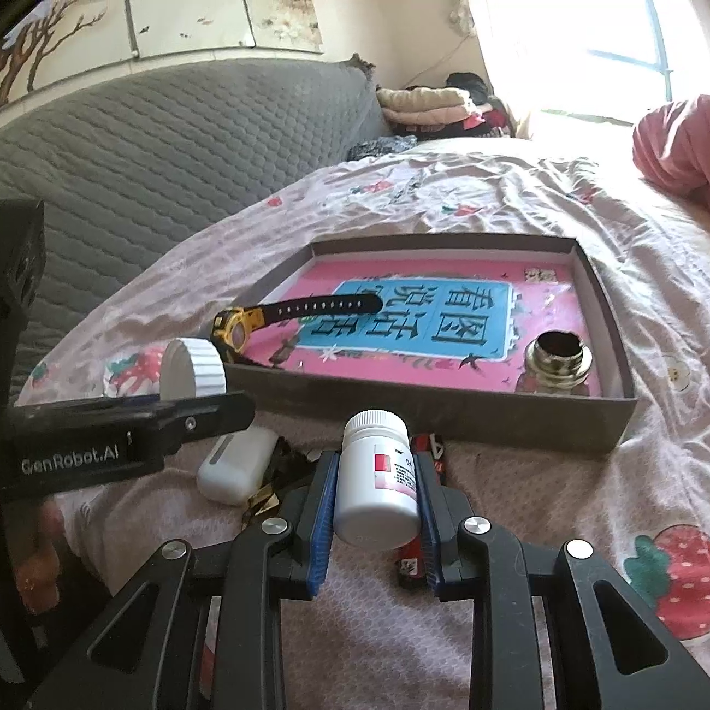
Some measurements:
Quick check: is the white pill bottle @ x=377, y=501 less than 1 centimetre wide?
No
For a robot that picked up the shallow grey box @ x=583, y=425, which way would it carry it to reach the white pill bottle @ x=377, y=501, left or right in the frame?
Left
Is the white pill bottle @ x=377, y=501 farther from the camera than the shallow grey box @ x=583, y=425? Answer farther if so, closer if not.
Closer
